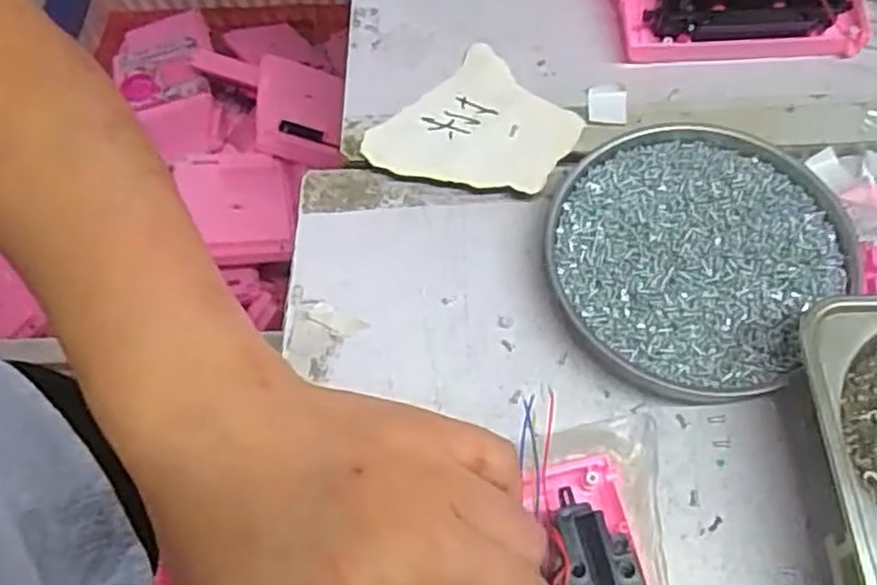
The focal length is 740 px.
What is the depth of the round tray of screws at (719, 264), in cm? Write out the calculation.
Endpoints: (542, 259), (859, 259)
Physical size ≈ 14.9 cm
Size in the image = 859 - 542 = 317 px
Distance from the camera = focal length * physical size / size in the image = 740 * 14.9 / 317 = 34.8 cm
